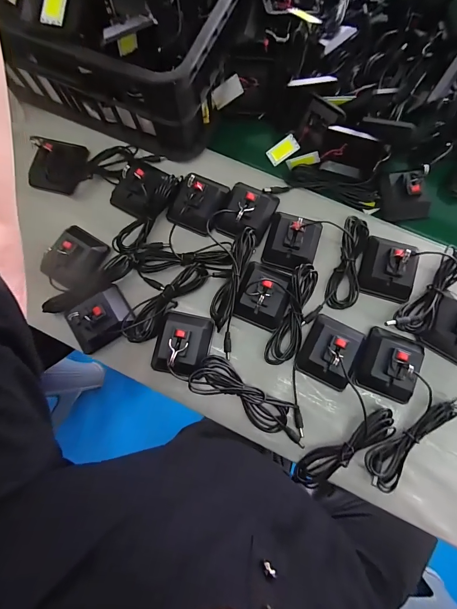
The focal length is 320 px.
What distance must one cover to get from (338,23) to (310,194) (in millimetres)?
231

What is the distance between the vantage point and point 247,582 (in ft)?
0.711

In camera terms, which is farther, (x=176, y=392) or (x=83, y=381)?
(x=83, y=381)

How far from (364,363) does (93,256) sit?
1.234ft

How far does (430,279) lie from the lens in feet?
1.379

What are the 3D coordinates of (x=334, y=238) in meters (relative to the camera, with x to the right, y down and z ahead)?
(0.145, -0.090, 0.440)

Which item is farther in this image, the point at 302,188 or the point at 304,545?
the point at 302,188

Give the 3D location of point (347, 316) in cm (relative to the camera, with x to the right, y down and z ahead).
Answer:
(15.5, 1.5, 41.9)

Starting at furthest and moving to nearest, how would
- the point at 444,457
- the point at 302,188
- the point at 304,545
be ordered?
1. the point at 302,188
2. the point at 444,457
3. the point at 304,545

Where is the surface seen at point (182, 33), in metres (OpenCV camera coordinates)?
(-0.060, -0.350, 0.415)

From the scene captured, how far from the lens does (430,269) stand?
1.376 ft

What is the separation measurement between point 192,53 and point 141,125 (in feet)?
0.430

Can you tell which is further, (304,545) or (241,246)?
(241,246)

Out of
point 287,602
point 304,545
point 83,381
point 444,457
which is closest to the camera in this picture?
point 287,602

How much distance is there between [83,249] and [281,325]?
0.279 m

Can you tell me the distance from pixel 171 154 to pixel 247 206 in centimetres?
15.0

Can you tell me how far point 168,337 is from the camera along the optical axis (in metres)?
0.389

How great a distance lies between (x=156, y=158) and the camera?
1.568ft

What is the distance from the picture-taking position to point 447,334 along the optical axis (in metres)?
0.398

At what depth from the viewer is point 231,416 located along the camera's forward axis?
1.402ft

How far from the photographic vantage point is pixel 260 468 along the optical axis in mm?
326

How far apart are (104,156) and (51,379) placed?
0.664 meters

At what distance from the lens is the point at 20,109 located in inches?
20.42
